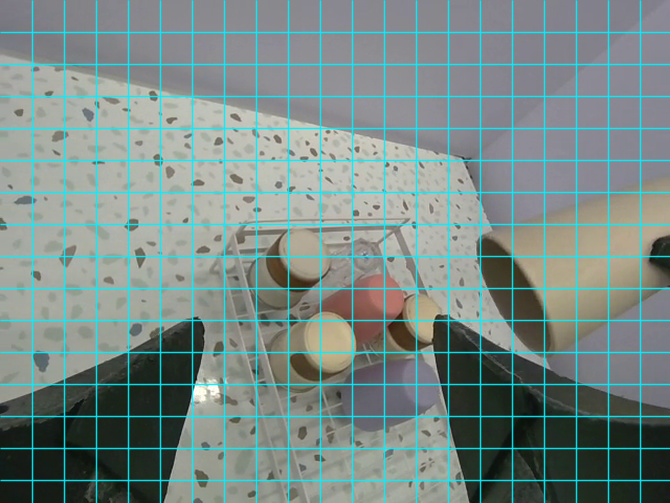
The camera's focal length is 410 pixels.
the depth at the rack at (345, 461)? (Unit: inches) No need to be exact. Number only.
20
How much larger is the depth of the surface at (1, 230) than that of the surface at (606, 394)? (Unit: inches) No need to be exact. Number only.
14
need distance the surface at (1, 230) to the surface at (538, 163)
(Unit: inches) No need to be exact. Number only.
38
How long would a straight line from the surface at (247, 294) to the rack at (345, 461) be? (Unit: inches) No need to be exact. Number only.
10
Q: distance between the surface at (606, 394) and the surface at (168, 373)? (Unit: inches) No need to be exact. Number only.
4
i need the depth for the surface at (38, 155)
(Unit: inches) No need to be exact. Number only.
19
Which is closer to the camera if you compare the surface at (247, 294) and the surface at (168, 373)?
surface at (168, 373)
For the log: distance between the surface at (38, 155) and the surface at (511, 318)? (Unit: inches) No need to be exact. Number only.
22
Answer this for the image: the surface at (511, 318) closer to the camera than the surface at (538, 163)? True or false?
true
